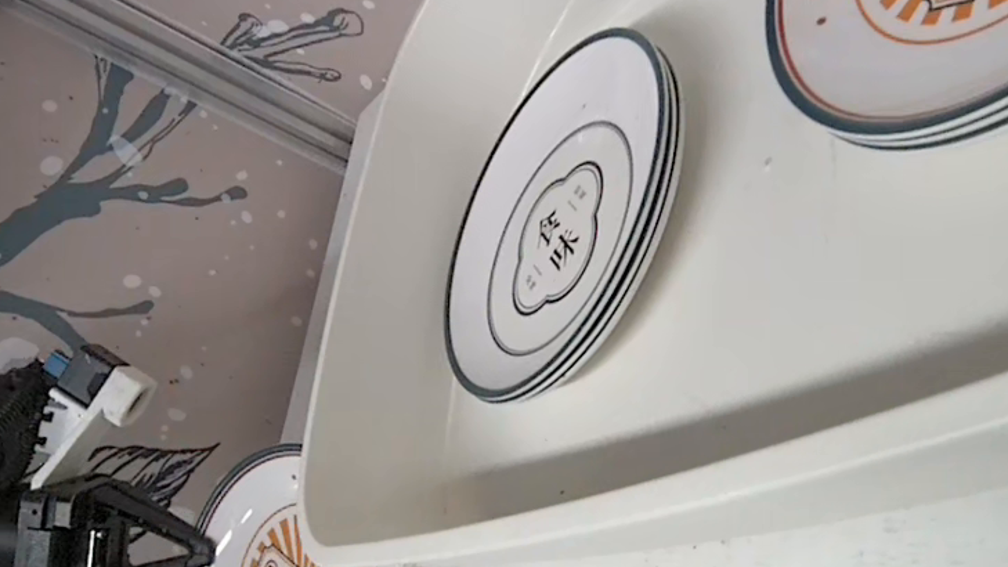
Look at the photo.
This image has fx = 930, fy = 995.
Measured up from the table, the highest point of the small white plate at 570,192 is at 2.6 cm.
